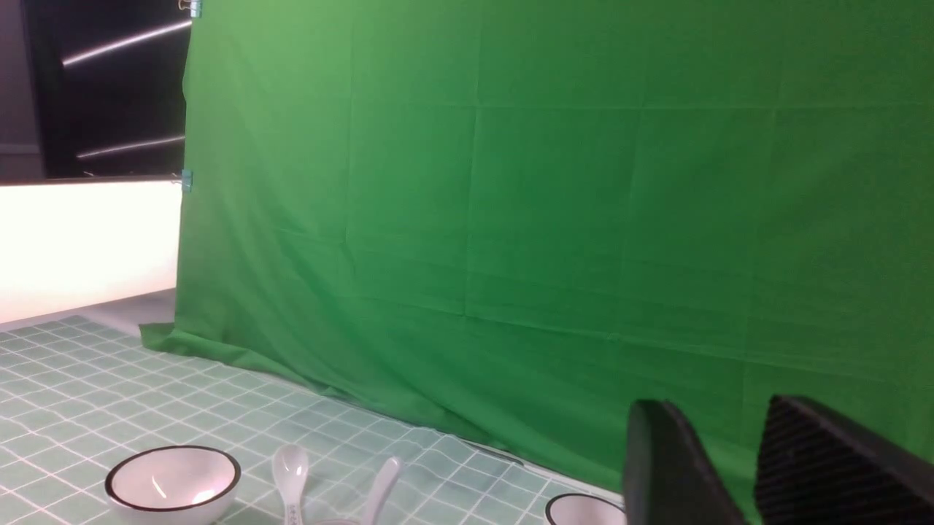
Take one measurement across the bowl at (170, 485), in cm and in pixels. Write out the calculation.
Physical span ≈ 11.1 cm
Edges: (105, 485), (236, 485)
Span in the image = 236 − 105 = 131 px
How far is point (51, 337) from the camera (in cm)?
101.7
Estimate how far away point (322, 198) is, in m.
0.910
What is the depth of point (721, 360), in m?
0.714
